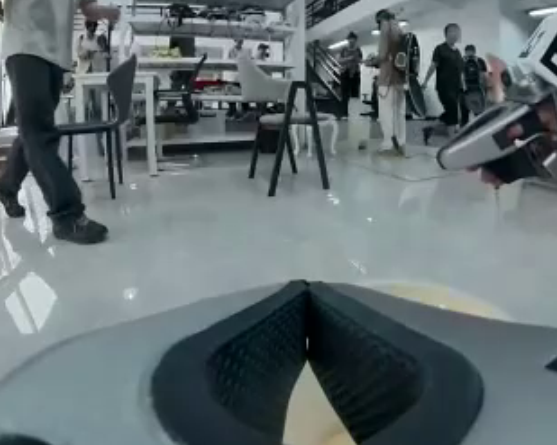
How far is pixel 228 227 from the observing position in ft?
3.781

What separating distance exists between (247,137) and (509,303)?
2686mm

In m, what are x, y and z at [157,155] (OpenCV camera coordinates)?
(-1.208, -0.616, 2.550)

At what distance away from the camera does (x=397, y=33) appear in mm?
2052

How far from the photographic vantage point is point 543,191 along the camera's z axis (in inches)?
51.41

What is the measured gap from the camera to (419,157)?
96.95 inches

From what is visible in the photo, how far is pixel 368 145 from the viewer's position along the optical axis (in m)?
3.277

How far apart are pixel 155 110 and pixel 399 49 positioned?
2444mm

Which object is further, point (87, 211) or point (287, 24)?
point (287, 24)

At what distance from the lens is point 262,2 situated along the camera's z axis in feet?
8.323

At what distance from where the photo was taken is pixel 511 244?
0.843m

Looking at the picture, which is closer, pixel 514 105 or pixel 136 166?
pixel 514 105

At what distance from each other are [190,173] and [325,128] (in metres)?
1.435

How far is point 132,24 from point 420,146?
12.063 feet

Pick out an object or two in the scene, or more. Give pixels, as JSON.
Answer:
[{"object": "person", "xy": [54, 62]}]

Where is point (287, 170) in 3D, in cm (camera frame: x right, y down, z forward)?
(6.7, -40.1, 208.4)

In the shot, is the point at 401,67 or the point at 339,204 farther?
the point at 401,67

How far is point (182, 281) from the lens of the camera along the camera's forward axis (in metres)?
0.801
